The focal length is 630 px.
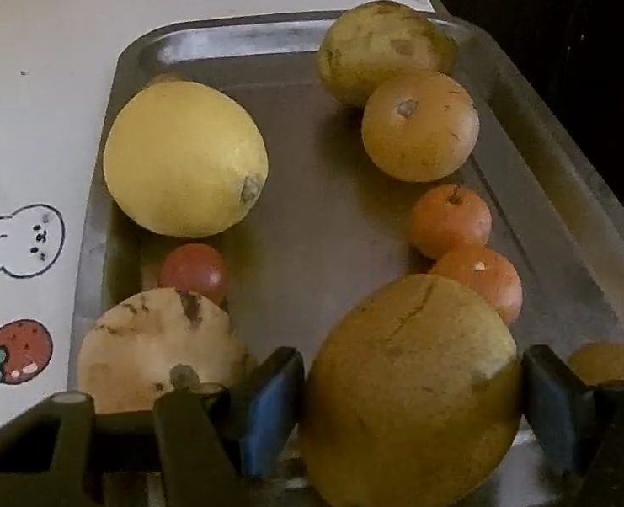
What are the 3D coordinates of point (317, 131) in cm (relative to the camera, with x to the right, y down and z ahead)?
(0.2, -5.7, 29.0)

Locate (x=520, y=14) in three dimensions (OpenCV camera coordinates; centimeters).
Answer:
(32.4, -37.9, 89.8)

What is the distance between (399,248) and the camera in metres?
0.240

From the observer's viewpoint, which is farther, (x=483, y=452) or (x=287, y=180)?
(x=287, y=180)

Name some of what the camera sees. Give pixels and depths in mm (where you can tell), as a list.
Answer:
- steel tray (573, 181): 248 mm
- yellow lemon (184, 160): 206 mm
- pale fruit (157, 349): 152 mm
- small tomato (193, 271): 203 mm
- large brownish pear (413, 396): 131 mm
- small brown round fruit (607, 366)

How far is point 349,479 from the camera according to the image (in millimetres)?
133

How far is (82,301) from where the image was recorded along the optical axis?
0.200 meters

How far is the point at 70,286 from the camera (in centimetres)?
21.9

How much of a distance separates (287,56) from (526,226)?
0.555 ft

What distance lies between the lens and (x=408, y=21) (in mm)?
266

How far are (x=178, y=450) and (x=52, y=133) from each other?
238 millimetres

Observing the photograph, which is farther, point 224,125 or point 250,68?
point 250,68

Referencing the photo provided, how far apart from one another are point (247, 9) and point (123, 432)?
1.122 ft

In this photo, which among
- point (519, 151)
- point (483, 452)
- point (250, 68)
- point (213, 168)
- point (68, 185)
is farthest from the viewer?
point (250, 68)

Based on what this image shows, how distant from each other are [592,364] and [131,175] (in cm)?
16.0

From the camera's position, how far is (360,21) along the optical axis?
264 mm

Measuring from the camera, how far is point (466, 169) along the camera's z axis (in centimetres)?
27.0

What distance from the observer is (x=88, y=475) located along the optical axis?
0.080m
